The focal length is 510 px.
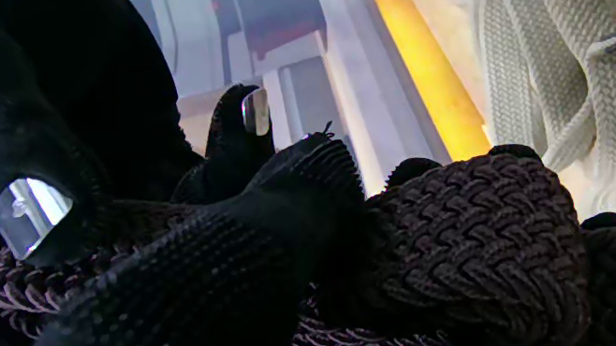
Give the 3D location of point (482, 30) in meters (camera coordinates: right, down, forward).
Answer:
(0.130, -0.105, 0.375)

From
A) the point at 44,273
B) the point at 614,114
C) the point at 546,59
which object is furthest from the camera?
the point at 546,59

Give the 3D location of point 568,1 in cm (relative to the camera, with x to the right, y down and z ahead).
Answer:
(13.6, -8.9, 25.8)

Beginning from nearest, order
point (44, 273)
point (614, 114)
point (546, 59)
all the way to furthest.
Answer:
point (44, 273), point (614, 114), point (546, 59)

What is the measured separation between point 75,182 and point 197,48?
0.873m

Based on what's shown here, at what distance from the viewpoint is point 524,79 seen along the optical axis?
0.363 m

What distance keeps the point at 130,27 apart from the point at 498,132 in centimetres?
27.4

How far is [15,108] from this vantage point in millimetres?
114

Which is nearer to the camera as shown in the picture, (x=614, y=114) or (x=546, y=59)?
(x=614, y=114)

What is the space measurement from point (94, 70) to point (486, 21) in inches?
11.28

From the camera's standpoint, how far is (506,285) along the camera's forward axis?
0.274ft

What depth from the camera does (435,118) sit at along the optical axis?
66.8cm

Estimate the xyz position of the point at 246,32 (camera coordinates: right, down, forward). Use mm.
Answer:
(-99, -238, 923)

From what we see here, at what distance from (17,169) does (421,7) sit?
2.517ft

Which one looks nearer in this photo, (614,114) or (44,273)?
(44,273)

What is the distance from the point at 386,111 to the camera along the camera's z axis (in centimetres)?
70.4

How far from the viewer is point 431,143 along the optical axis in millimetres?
643

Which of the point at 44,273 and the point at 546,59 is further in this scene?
the point at 546,59

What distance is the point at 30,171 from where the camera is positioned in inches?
4.19

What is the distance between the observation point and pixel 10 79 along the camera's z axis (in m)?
0.119

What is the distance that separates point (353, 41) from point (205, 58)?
0.258 metres

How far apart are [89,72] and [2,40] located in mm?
44

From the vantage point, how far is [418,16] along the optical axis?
2.671ft
